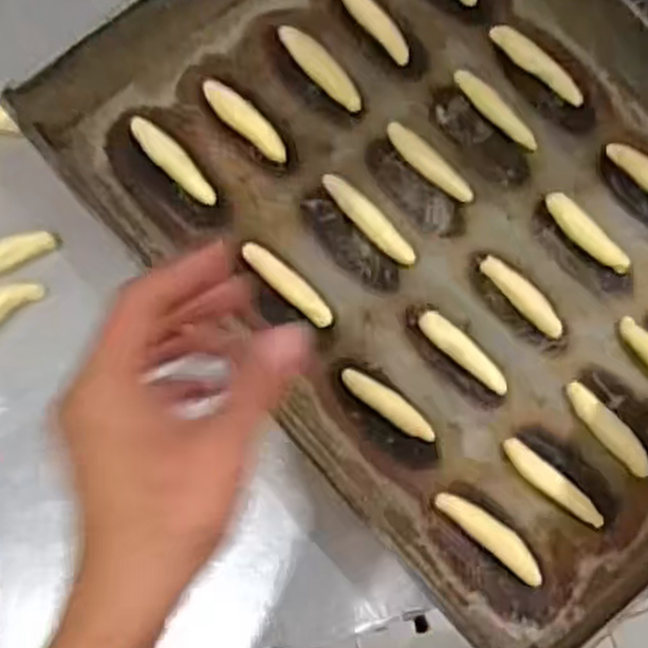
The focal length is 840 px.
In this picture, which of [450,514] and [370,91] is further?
[370,91]

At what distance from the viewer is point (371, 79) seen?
2.095ft

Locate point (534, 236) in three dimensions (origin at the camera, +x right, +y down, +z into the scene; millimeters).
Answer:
(150, -62, 592)

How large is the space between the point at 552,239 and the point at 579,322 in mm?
64

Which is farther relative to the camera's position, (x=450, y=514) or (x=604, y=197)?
(x=604, y=197)

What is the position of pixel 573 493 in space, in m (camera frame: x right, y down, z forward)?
(0.164, 0.110, 0.526)

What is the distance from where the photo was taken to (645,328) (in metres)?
0.567

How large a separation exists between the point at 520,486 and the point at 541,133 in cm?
25.5

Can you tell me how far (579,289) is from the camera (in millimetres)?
578

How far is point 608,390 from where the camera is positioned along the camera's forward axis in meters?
0.560

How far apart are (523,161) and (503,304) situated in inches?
4.24

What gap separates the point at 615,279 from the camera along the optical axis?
1.895 feet

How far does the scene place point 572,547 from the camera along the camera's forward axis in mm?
522

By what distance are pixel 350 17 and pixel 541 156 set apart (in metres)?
0.172

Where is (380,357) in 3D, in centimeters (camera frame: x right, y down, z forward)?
(4.0, 2.4, 58.2)

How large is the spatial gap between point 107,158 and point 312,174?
0.142 meters

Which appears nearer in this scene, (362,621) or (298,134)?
(362,621)

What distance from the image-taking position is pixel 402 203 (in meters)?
0.622

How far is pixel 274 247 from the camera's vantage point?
609 mm

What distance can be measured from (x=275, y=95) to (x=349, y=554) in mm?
329

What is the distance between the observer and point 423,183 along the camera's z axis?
618 mm
